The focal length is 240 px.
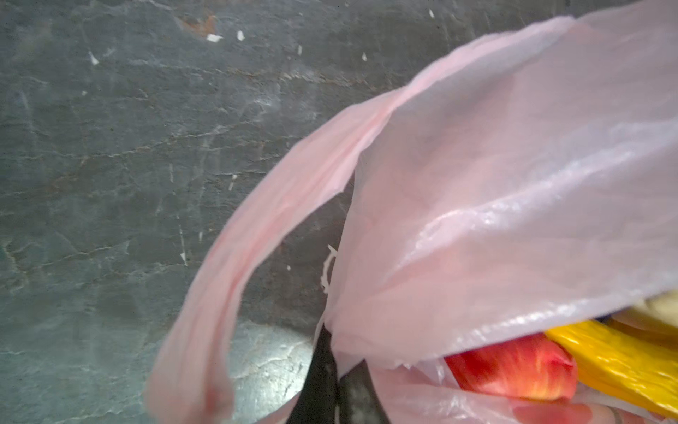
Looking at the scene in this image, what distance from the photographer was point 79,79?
11.9 cm

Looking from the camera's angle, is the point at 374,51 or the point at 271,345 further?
the point at 374,51

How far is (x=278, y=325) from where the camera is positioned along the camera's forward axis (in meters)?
0.129

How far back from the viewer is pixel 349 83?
146 mm

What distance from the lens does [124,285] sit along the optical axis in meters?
0.117

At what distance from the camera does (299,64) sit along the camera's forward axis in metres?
0.141

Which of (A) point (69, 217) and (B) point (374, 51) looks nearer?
(A) point (69, 217)

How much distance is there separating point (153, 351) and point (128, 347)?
1.1 centimetres

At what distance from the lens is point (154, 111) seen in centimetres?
12.5

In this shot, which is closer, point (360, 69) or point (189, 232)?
point (189, 232)

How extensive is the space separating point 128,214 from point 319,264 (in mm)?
100

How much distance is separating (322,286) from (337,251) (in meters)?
0.020

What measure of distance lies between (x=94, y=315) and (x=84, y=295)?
0.034ft

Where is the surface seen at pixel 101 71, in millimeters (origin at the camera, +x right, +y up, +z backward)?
(-122, 63, -121)

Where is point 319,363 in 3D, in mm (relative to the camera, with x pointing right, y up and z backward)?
(-6, -43, -68)

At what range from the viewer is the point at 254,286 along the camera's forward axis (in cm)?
12.8

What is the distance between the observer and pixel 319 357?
7.0cm
